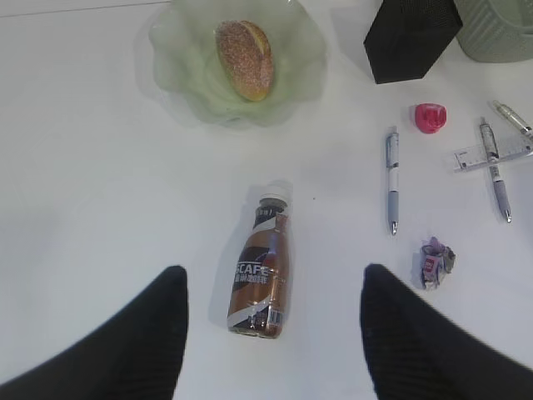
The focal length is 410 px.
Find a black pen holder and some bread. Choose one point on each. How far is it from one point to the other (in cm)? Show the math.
Black pen holder: pixel (411, 31), depth ≈ 47.6 cm
Bread: pixel (245, 54), depth ≈ 49.8 cm
Gap in the image plane ≈ 19.4 cm
Depth gap = 49.8 - 47.6 = 2.2 cm
Distance = √(gap in the image plane² + depth gap²) = √(19.4² + 2.2²) = 19.5 cm
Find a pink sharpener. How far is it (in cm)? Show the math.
Location: (430, 116)
Edge pixels: (430, 103), (430, 133)
Apparent span = 133 - 103 = 30 px
True span ≈ 4.0 cm
Depth = focal length · true span / apparent span = 410 · 4.0 / 30 = 54.7 cm
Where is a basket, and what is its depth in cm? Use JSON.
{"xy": [496, 33], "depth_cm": 54.1}
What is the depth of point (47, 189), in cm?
48.4
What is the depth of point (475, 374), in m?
0.067
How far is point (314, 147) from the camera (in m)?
0.536
